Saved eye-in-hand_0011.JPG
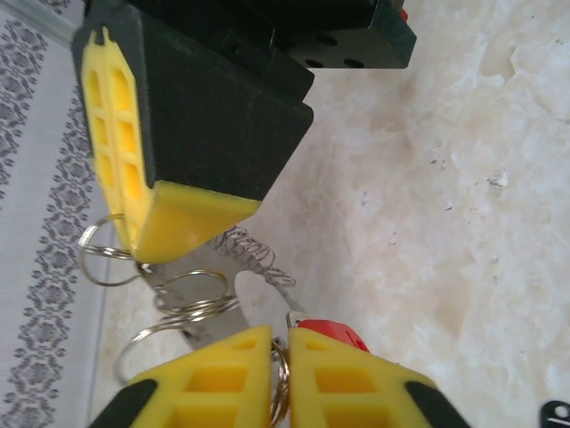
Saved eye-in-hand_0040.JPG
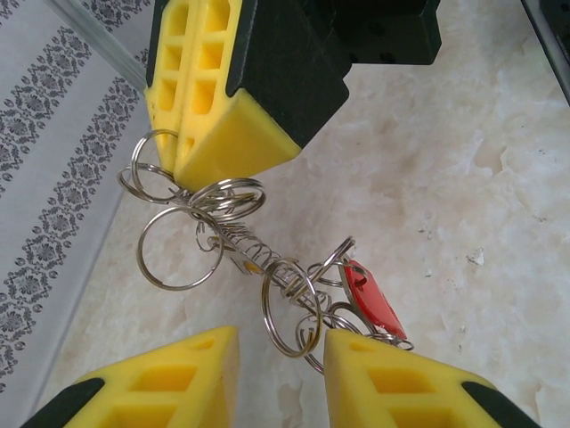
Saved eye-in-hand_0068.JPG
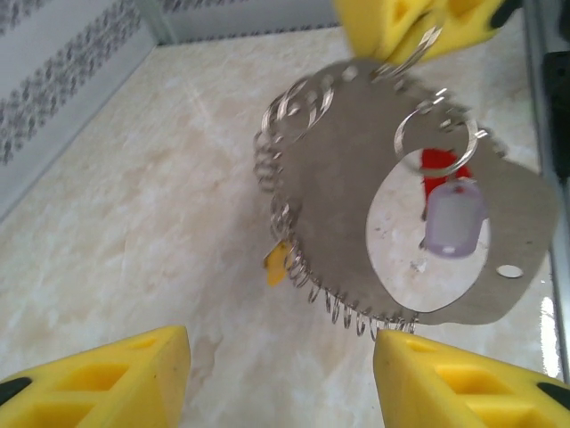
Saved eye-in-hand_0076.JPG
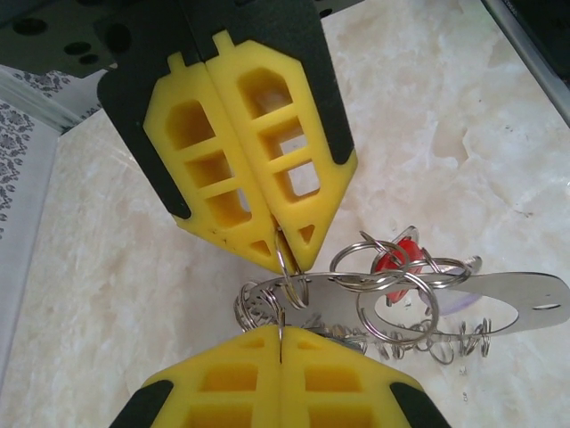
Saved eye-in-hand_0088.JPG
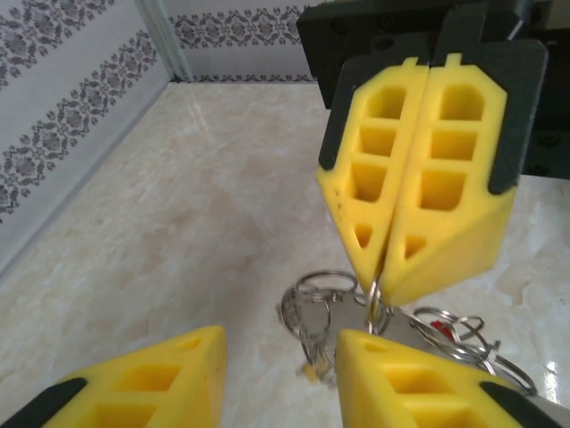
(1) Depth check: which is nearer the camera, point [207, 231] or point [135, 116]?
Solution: Point [207, 231].
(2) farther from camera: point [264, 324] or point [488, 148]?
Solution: Point [264, 324].
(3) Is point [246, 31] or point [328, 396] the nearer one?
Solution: Point [328, 396].
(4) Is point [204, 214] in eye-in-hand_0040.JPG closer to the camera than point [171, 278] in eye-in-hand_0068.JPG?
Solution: Yes.
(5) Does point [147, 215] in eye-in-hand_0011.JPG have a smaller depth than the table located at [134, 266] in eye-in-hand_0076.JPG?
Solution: Yes.
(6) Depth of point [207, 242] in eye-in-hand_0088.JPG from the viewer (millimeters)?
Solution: Roughly 466 mm.
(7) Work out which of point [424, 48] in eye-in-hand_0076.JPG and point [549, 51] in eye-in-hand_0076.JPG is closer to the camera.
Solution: Point [549, 51] in eye-in-hand_0076.JPG.
